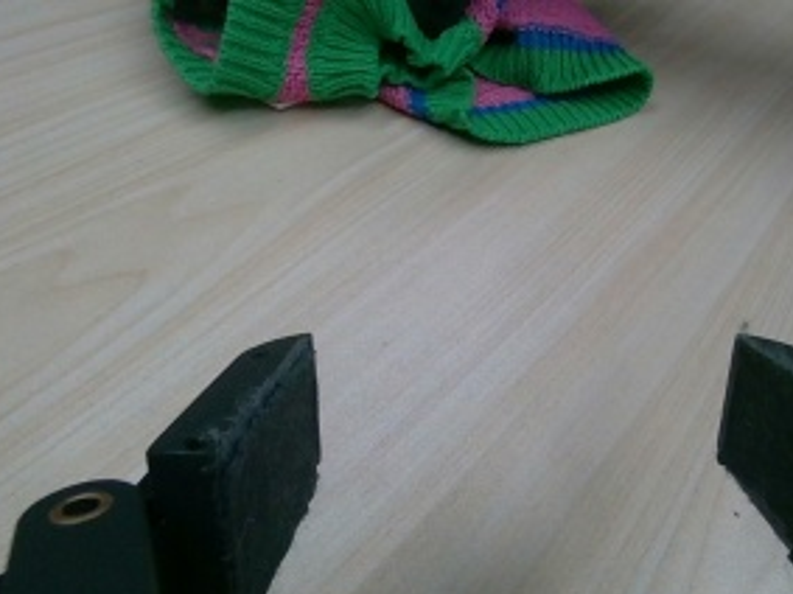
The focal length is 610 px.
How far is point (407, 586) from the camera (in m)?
0.132
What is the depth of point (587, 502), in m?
0.148
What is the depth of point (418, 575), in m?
0.133
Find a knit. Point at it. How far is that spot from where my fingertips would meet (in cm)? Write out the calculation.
Where the fingertips would meet: pixel (520, 377), depth: about 11.4 cm
Knit: pixel (522, 77), depth: about 24.0 cm
Ahead = object depth - fingertip depth = 24.0 - 11.4 = 12.6 cm
Right of the fingertips: about 1.2 cm
Down from the fingertips: about -11.0 cm
Straight-line distance = sqrt(ahead^2 + right^2 + down^2) = sqrt(12.6^2 + 1.2^2 + (-11.0)^2) = 16.8 cm
